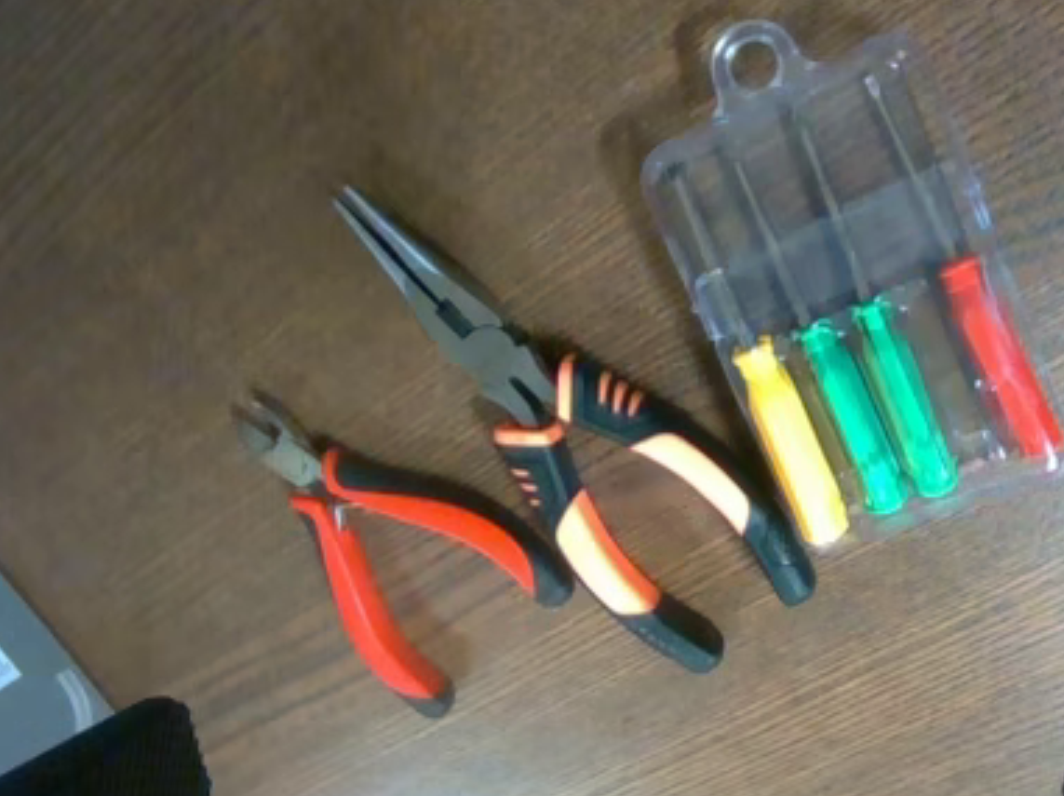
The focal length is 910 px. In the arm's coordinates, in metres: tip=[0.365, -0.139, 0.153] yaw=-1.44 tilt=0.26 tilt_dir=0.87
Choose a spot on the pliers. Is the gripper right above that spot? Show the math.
Pliers: pixel (562, 395)
Spot straight below the gripper: (735, 411)
Error right in the picture: about -0.046 m
Error up in the picture: about 0.004 m
Picture right, in the arm's axes = (cos(yaw), sin(yaw)) = (cos(-1.44), sin(-1.44)) = (0.130, -0.991)
Picture up, in the arm's axes = (-sin(yaw), cos(yaw)) = (0.991, 0.130)
Move = error right * picture right + error up * picture up = -0.046 * (0.130, -0.991) + 0.004 * (0.991, 0.130) = (-0.002, 0.046) m
Target = tip + move = (0.365, -0.139) + (-0.002, 0.046) = (0.363, -0.093) m
Distance to move = sqrt((-0.002)^2 + 0.046^2) = 0.046 m
Lined up (within 0.02 m)? 0.046 >= 0.02, so no
